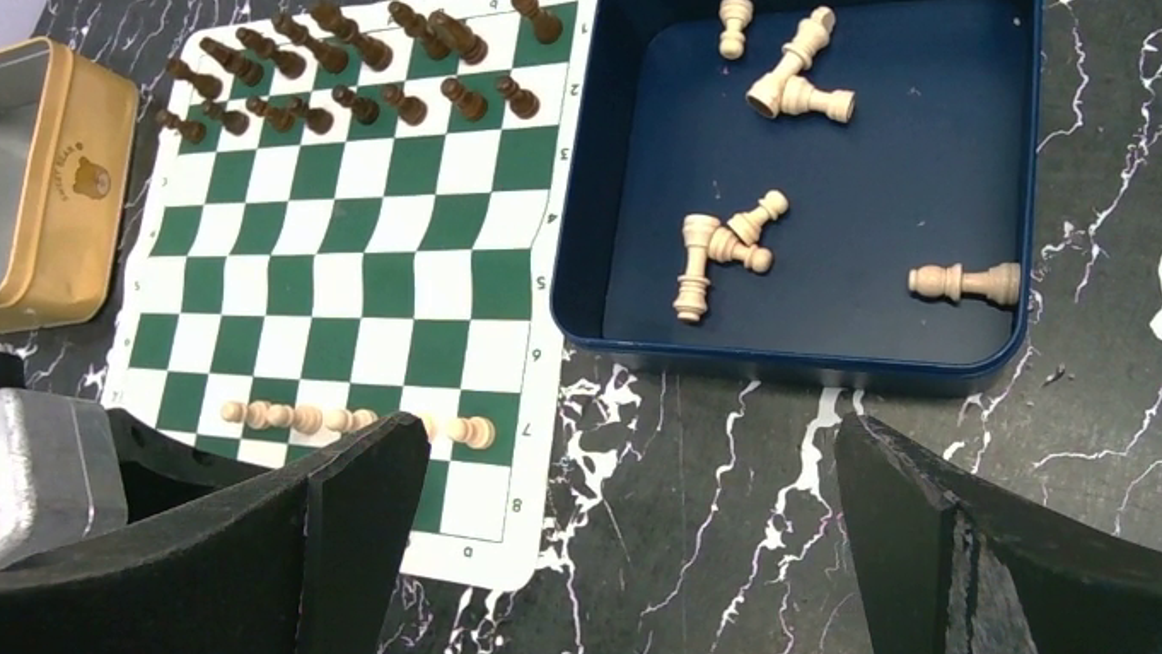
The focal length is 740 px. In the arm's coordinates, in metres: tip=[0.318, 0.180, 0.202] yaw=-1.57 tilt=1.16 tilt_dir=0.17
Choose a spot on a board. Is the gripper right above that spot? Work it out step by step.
Board: at (367, 267)
Going straight down, the gripper lands at: (800, 484)
Error right in the image ≈ -0.237 m
Error up in the image ≈ 0.127 m
Image right, in the arm's axes = (cos(yaw), sin(yaw)) = (cos(-1.57), sin(-1.57)) = (0.001, -1.000)
Image up, in the arm's axes = (-sin(yaw), cos(yaw)) = (1.000, 0.001)
Move = error right × image right + error up × image up = -0.237 × (0.001, -1.000) + 0.127 × (1.000, 0.001) = (0.127, 0.237) m
Target = tip + move = (0.318, 0.180) + (0.127, 0.237) = (0.445, 0.417) m
Distance to move = √(0.127² + 0.237²) = 0.269 m
Lined up (within 0.02 m)? 0.269 ≥ 0.02, so no
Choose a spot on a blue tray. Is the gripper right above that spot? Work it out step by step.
Blue tray: at (913, 164)
Going straight down, the gripper lands at: (800, 484)
Error right in the image ≈ 0.059 m
Error up in the image ≈ 0.137 m
Image right, in the arm's axes = (cos(yaw), sin(yaw)) = (cos(-1.57), sin(-1.57)) = (0.001, -1.000)
Image up, in the arm's axes = (-sin(yaw), cos(yaw)) = (1.000, 0.001)
Move = error right × image right + error up × image up = 0.059 × (0.001, -1.000) + 0.137 × (1.000, 0.001) = (0.137, -0.059) m
Target = tip + move = (0.318, 0.180) + (0.137, -0.059) = (0.455, 0.121) m
Distance to move = √(0.137² + (-0.059)²) = 0.149 m
Lined up (within 0.02 m)? 0.149 ≥ 0.02, so no
